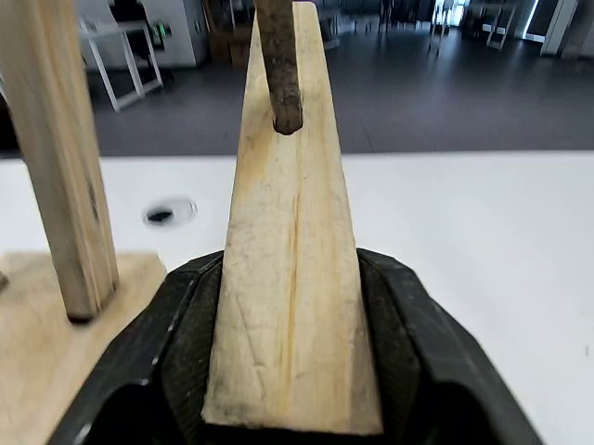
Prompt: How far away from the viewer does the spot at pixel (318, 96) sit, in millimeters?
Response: 114 millimeters

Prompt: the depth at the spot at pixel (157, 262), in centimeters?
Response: 22.6 centimeters

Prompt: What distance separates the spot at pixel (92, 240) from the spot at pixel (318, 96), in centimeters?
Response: 14.9 centimeters

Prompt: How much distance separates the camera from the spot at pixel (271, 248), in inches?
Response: 3.3 inches

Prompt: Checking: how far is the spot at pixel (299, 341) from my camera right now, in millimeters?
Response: 71 millimeters

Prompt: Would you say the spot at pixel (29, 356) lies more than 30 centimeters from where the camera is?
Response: No

